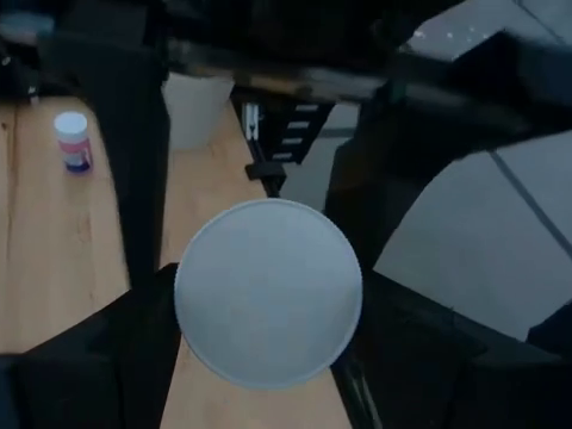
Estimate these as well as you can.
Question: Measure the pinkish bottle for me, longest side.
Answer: 8.1cm

